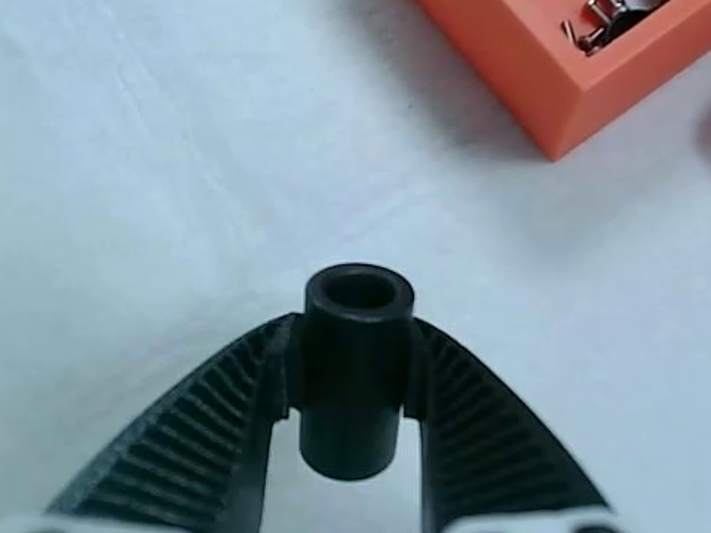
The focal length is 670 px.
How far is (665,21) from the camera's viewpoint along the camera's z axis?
14.0 centimetres

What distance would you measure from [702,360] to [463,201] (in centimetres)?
7.5

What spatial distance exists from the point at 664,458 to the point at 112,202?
0.563 feet

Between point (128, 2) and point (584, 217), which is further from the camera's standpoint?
point (128, 2)

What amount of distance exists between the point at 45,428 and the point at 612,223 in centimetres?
17.2

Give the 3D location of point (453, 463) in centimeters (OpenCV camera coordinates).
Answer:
(1.4, 2.7, 9.4)

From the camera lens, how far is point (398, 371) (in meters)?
0.126

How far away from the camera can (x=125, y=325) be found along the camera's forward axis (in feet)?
0.659

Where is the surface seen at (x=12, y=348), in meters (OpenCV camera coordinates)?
(-0.103, 0.024, 0.206)

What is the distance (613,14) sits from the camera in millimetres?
186

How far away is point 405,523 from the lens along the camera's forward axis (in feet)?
0.583

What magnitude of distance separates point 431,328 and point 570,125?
0.068 metres

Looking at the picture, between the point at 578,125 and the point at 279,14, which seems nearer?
the point at 578,125

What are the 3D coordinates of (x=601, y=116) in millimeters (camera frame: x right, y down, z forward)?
(64, -39, 172)

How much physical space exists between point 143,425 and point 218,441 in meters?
0.012

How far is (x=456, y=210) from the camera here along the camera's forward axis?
0.189m

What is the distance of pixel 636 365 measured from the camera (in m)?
0.174

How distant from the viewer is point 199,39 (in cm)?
21.2

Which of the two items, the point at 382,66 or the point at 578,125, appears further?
the point at 382,66

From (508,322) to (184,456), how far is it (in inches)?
4.32

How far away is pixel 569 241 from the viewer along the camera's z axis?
7.18 inches
